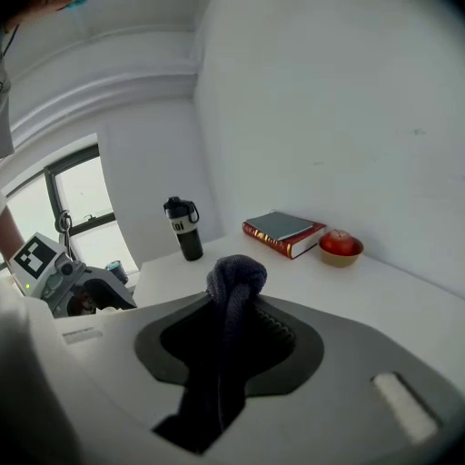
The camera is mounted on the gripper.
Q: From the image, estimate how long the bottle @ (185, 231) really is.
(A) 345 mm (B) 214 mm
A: B
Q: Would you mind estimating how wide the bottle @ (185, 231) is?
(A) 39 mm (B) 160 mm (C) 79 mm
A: C
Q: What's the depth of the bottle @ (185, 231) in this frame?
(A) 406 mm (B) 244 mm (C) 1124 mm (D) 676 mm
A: A
